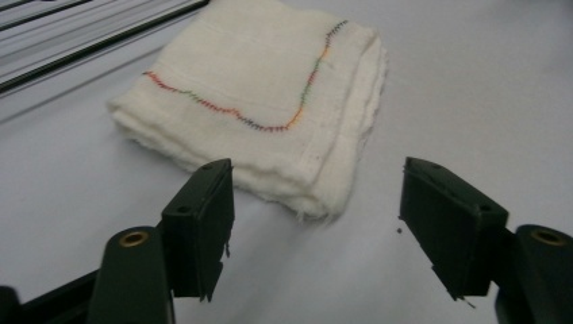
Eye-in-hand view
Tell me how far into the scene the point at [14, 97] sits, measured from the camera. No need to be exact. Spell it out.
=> One hundred seventy-nine millimetres.
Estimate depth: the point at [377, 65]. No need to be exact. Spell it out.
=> Two hundred five millimetres.
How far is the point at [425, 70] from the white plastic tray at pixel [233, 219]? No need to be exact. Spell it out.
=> White plastic tray not visible.
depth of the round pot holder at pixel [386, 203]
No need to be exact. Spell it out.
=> No round pot holder in this image.
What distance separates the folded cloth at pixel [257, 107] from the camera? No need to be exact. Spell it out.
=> One hundred sixty-eight millimetres.
